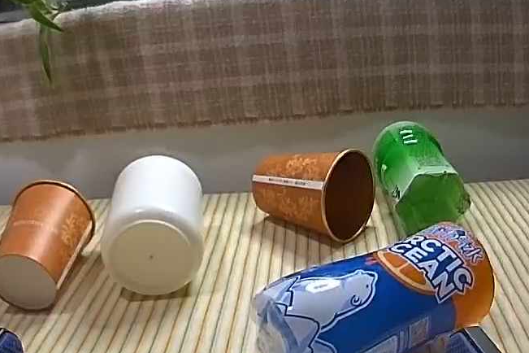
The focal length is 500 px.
Query: If rows were numbered upward starting from the bottom edge, which of the green bottle at x=418, y=166 or the white cup would be in a higher-numbered row?
Result: The green bottle
Query: Copying the photo's arrangement of the white cup and the green bottle at x=418, y=166 onto a shelf, which side would the white cup occupy, right or left?
Result: Left
Query: If I nudge the blue-and-orange bottle at x=374, y=324 away from the white cup, which way does it travel in the photo, right or left?
Result: Right
Query: If a depth image from this camera shows near things brighter, would the blue-and-orange bottle at x=374, y=324 appear darker than the white cup?
Result: No
Query: Cropping away the upper part of the picture bit by bit, which of the green bottle at x=418, y=166 or the white cup is the last to remain?
Result: The white cup
Query: Were both items moved onto the same ray from the camera without changing their distances, which would be the occluder, the white cup or the blue-and-orange bottle at x=374, y=324?
Result: The blue-and-orange bottle
